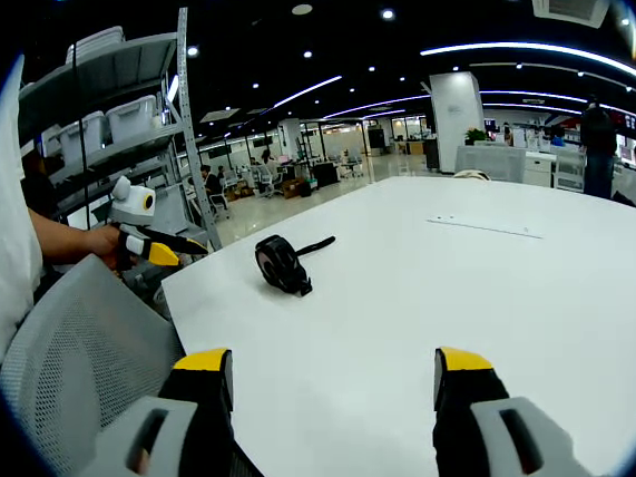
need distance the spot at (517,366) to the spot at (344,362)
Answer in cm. ~19.1 centimetres
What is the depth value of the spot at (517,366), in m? ~0.147 metres
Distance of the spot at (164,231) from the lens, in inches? ~41.9 inches
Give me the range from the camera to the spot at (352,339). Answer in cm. ~25.9 centimetres
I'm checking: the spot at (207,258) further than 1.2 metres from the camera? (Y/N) N
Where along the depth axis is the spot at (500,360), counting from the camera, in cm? ~16.4 centimetres
